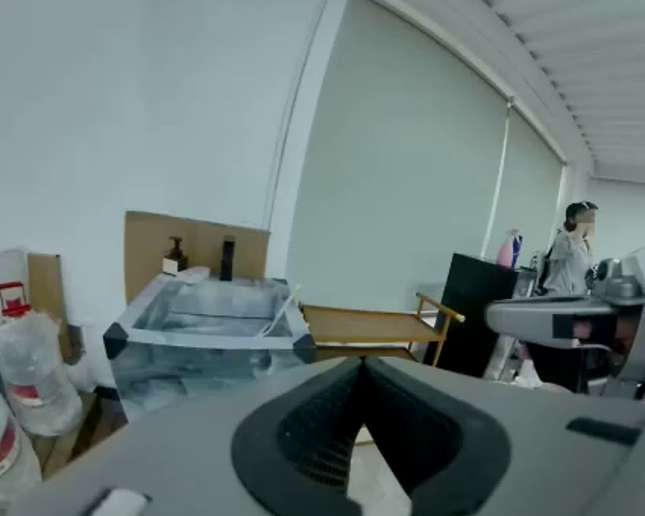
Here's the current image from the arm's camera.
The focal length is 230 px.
Hey, which is nearer the camera, the point at (182, 254) or the wooden trolley at (361, 316)?
Answer: point at (182, 254)
Where along the depth axis is the point at (283, 334), counting from the camera (millimeters)? Just the number.
Answer: 684
Is the point at (487, 399) at a shallower depth than the point at (355, 229)?
Answer: yep
Estimate the true distance between the point at (336, 293) and the wooden trolley at (361, 316). Measure in millimeters. Just the number.
Answer: 315
From this vantage point, how far off is the point at (232, 126) (millimeters)? Just the number.
Answer: 857
In three-dimensional space, how far apart are the point at (319, 231) and the point at (182, 254) (millimeters)? Just the number.
Answer: 689
